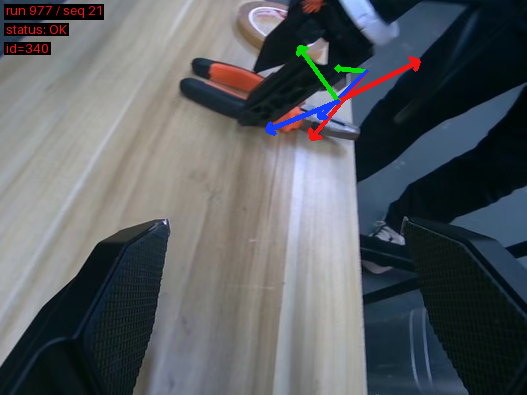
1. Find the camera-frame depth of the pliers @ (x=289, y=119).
0.279 metres
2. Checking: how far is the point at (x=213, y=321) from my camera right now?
0.188 metres
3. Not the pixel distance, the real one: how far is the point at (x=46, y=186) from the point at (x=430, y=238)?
0.205 metres
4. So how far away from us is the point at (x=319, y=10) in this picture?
0.201 metres
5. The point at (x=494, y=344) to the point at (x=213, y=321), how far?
0.147 metres
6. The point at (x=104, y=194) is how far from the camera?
0.210 metres
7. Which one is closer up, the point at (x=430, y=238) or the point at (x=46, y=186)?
The point at (x=430, y=238)
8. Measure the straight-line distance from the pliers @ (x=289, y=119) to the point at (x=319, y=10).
0.092 metres
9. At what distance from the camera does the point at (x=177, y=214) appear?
0.218 metres
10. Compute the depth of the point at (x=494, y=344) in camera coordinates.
0.065 metres
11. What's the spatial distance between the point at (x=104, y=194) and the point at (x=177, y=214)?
0.046 metres
